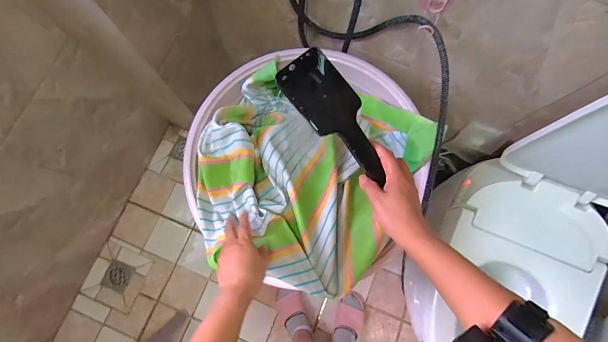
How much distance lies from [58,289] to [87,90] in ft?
2.332

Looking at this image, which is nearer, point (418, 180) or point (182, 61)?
point (418, 180)

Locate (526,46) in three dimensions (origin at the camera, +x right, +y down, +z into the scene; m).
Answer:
(0.411, -0.230, 0.566)

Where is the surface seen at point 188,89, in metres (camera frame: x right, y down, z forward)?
(-0.344, -0.242, 0.907)

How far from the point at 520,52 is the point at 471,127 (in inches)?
12.18

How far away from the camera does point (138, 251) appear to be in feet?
3.966

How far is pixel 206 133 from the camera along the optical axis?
0.657m

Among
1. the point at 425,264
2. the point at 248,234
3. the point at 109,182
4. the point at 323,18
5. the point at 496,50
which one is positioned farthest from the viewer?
the point at 109,182

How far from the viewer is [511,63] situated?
618 mm

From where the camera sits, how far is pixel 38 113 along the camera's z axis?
76.5 centimetres

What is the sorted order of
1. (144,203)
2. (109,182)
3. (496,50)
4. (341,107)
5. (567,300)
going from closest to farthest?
1. (341,107)
2. (496,50)
3. (567,300)
4. (109,182)
5. (144,203)

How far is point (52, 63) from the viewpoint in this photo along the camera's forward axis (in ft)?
2.481

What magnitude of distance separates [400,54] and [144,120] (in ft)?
3.066

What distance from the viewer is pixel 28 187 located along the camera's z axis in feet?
2.721

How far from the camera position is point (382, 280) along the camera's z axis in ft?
3.880

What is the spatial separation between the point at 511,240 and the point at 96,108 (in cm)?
123.1

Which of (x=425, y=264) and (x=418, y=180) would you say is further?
(x=418, y=180)

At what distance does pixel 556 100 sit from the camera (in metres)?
0.669

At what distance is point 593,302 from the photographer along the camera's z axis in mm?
769

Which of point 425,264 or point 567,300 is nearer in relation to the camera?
point 425,264

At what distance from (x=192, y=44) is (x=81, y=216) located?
71.6 centimetres

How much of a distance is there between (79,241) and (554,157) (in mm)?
1523

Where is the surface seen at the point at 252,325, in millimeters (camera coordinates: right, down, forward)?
(-191, 576, 1139)
